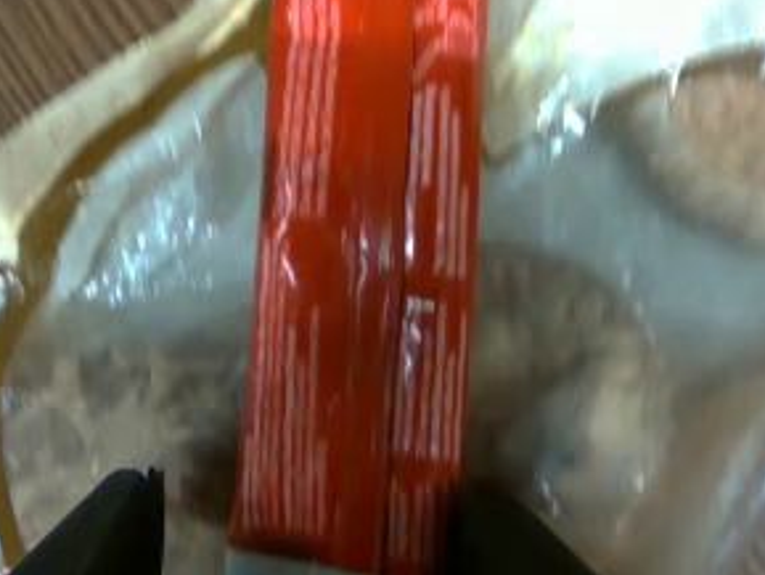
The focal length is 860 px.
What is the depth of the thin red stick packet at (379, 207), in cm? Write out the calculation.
Actual span ≈ 2.6 cm
Edges: (262, 199), (476, 214)
Span in the image = sqrt((476 - 262)^2 + (214 - 199)^2) = 215 px
Depth = focal length * actual span / span in the image = 860 * 2.6 / 215 = 10.4 cm
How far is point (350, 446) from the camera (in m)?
0.097
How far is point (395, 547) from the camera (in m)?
0.095
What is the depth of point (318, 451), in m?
0.097
